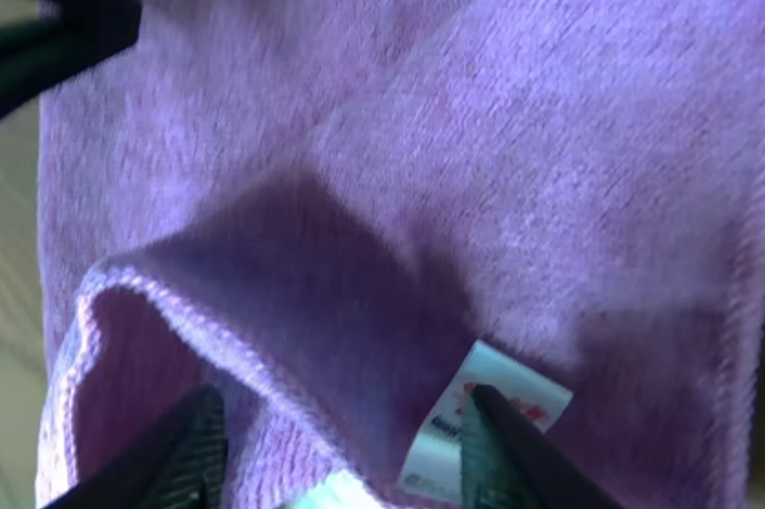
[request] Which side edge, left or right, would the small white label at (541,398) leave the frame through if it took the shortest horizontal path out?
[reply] right
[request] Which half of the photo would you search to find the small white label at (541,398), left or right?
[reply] right
